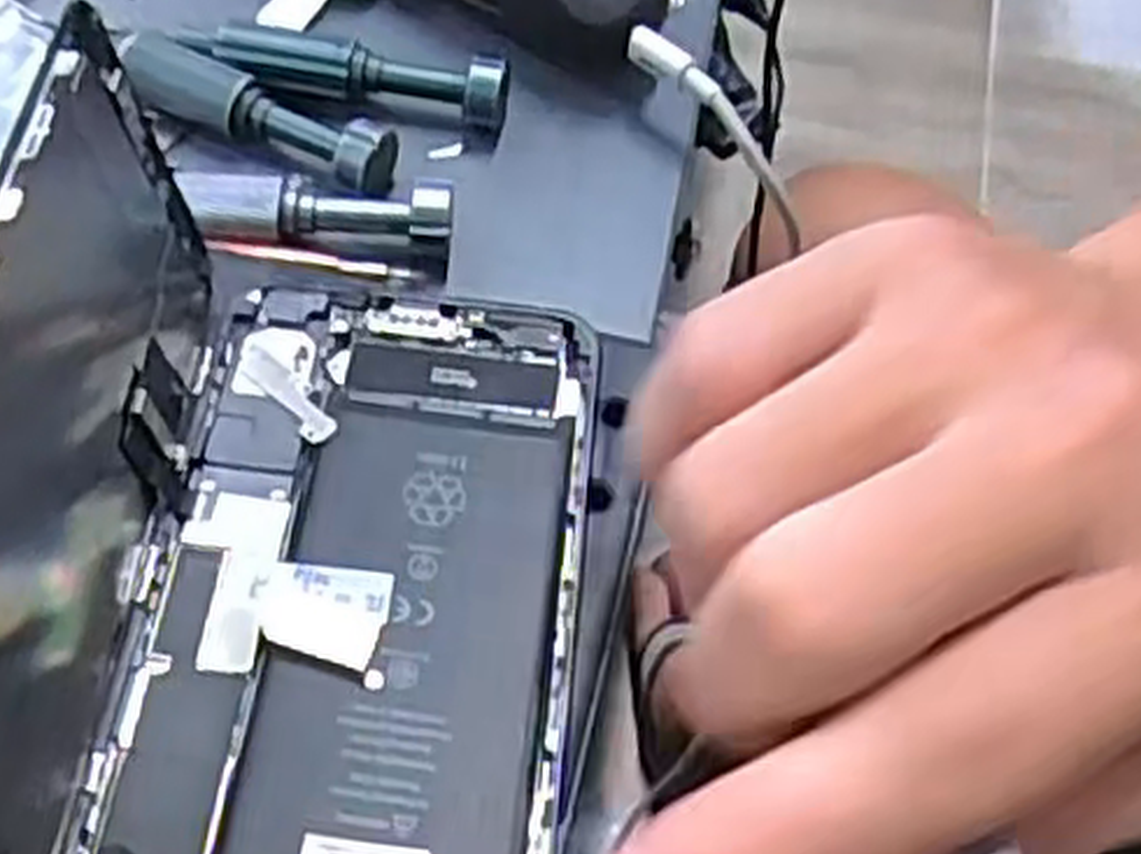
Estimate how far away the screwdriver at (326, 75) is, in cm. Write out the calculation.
Edges: (183, 44), (508, 90)
Physical span across the line of sight ≈ 8.0 cm
Span in the image = √((508 − 183)² + (90 − 44)²) = 328 px
Focal length ≈ 1390 px
Distance from the camera = focal length × physical span / span in the image = 1390 × 8.0 / 328 = 33.9 cm
